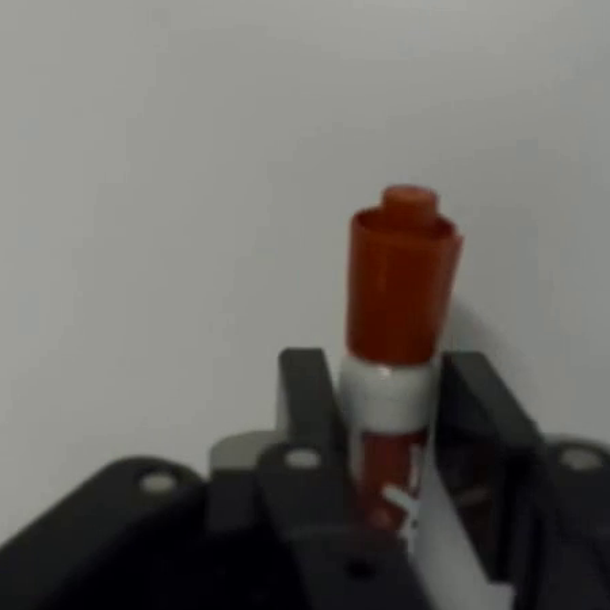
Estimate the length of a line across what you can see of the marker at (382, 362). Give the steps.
Physical size ≈ 1.5 cm
Endpoints: (344, 359), (435, 368)
Size in pixels = sqrt((435 - 344)^2 + (368 - 359)^2) = 91 px
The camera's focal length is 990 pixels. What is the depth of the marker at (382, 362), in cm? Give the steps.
Distance from the camera = focal length * physical size / size in pixels = 990 * 1.5 / 91 = 16.3 cm
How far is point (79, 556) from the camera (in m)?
0.11
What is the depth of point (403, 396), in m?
0.17
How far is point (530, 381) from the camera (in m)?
0.20
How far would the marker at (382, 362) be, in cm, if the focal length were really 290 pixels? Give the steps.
Distance from the camera = focal length * physical size / size in pixels = 290 * 1.5 / 91 = 4.8 cm
